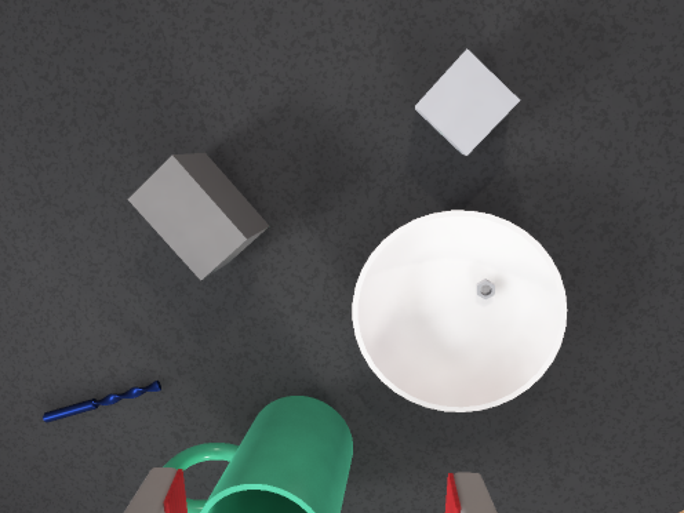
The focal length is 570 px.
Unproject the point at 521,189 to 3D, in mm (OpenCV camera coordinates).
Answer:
(99, -37, 312)

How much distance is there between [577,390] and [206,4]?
11.98 inches

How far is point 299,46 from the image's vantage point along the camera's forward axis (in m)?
0.312

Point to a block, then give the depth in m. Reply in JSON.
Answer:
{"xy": [197, 213], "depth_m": 0.291}

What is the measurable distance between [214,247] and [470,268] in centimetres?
14.2

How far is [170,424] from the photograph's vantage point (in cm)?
37.1

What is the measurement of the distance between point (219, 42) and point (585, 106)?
7.90 inches

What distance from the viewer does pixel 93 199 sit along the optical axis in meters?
0.346

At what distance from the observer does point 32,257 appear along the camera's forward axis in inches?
14.16

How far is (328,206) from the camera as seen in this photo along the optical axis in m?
0.328

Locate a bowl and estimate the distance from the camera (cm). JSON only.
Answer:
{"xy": [446, 317], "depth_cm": 32.8}

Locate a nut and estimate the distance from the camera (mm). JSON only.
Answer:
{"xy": [486, 283], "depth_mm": 315}

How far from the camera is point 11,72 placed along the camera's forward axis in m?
0.337

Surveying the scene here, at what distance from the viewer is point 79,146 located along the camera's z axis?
0.341 meters

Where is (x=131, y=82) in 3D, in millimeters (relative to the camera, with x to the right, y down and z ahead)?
(-121, -100, 328)

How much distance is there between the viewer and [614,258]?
31.2 cm

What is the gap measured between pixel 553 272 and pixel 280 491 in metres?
0.172
